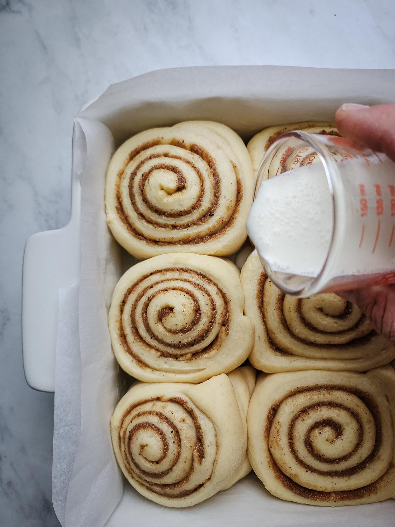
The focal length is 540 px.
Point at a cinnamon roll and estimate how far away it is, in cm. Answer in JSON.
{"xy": [180, 190], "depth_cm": 31.6}
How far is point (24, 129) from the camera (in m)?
0.388
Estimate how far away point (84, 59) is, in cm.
38.5
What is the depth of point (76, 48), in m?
0.386
